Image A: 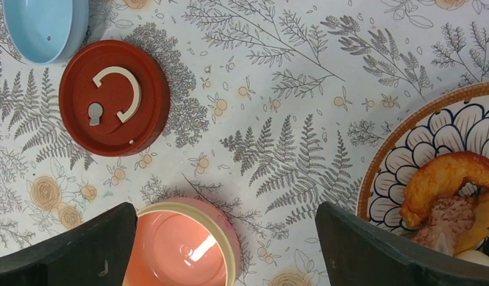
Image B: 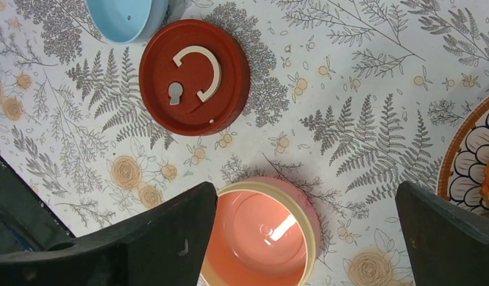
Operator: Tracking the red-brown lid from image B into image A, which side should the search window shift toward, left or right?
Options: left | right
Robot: left
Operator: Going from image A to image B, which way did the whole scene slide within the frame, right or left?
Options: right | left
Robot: right
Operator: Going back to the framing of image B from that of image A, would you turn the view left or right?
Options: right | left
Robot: left
